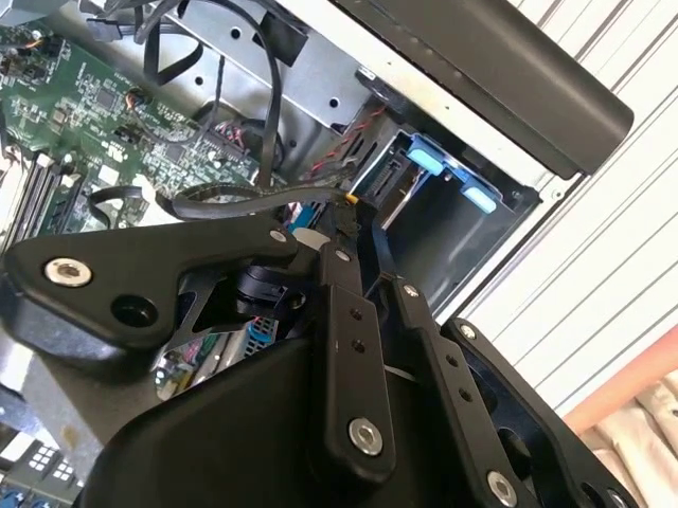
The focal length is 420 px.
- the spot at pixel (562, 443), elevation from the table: 273mm.
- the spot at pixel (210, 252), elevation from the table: 250mm.
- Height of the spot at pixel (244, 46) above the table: 93mm.
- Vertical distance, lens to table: 335mm.
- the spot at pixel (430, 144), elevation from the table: 152mm.
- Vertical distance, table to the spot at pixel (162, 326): 277mm.
